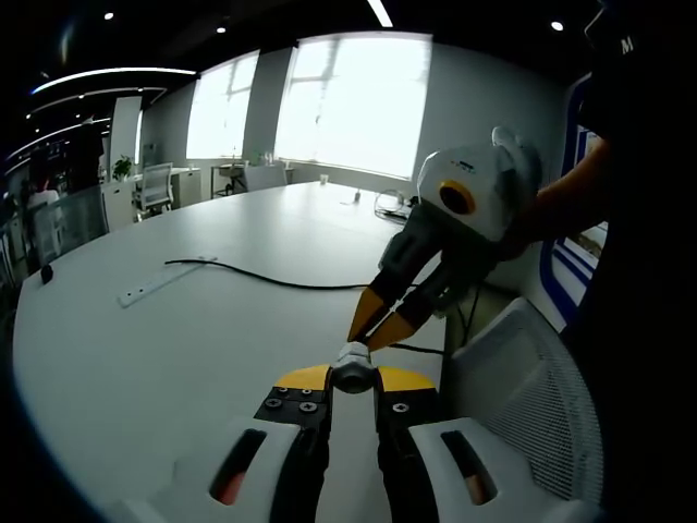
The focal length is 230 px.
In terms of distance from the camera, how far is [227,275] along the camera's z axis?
0.479m

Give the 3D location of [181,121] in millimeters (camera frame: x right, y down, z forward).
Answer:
(-3764, -3140, 3271)

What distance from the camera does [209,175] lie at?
3.363 meters

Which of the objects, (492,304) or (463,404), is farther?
(492,304)

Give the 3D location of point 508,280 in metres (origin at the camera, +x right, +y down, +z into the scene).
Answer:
(1.774, 0.184, 2.203)

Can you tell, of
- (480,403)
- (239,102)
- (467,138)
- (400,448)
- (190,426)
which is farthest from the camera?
(239,102)

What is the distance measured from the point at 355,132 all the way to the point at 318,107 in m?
0.631

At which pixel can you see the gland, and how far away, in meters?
(353,366), 0.113 meters

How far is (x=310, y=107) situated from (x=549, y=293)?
3293 millimetres

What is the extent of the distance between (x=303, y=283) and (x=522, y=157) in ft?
1.536

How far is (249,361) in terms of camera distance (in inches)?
11.54

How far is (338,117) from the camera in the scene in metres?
2.347

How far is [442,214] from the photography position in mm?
166

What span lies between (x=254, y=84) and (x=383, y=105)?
209.7 cm

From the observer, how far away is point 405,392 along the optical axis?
0.079m

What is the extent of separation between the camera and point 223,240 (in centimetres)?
64.2

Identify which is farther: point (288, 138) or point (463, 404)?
point (288, 138)

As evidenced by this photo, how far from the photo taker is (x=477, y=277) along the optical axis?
160 mm
